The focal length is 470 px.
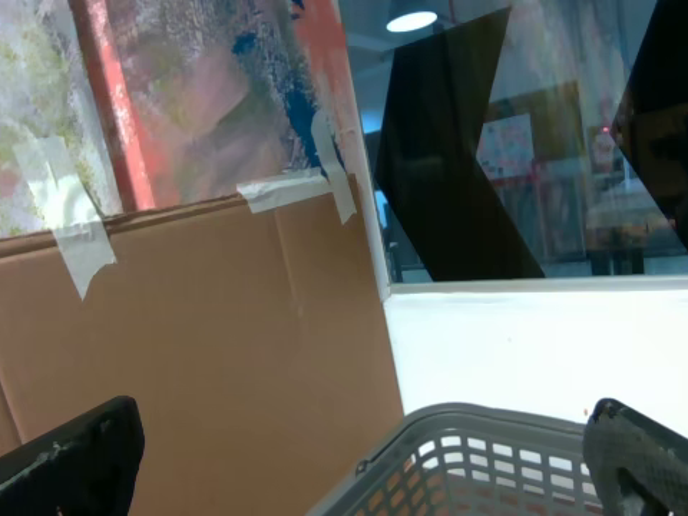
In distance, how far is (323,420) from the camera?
750 millimetres

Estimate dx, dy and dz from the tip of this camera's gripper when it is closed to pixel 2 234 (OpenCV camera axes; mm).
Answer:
(-320, -56, 345)

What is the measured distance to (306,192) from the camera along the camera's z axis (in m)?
0.759

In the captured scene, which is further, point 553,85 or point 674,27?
point 553,85

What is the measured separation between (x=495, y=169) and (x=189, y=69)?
48.5 cm

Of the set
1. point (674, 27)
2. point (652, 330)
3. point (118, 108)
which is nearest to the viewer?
point (118, 108)

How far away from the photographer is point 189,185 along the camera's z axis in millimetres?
601

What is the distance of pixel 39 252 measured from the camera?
0.458 meters

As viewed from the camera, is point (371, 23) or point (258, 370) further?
point (371, 23)

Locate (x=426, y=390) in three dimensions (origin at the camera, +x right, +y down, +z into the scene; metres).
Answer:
(0.162, 0.260, 0.905)

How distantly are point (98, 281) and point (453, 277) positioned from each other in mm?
583

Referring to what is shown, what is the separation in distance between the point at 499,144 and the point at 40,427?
710 mm

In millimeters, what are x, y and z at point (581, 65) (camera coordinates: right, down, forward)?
(343, -278, 656)

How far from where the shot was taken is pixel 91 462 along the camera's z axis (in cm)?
8.4

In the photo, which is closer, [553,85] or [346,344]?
[553,85]

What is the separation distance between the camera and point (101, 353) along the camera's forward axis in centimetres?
49.3

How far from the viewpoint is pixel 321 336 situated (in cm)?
76.1

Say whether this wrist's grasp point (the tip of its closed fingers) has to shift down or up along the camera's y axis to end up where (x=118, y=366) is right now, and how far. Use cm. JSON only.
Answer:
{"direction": "down", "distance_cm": 8.3}

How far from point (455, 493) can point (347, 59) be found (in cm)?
74.5

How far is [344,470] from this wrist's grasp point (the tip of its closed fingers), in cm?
76.1

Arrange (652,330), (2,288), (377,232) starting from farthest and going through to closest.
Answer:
(377,232) → (652,330) → (2,288)

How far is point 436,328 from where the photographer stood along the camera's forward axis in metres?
0.864

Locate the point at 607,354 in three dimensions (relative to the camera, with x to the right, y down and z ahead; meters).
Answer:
(0.401, 0.148, 0.691)

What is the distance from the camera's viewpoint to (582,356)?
714 mm

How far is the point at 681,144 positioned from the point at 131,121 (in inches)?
27.73

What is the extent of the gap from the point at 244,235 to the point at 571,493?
518mm

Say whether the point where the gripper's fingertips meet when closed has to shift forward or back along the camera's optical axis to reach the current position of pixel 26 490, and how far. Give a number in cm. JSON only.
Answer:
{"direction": "back", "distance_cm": 2.6}
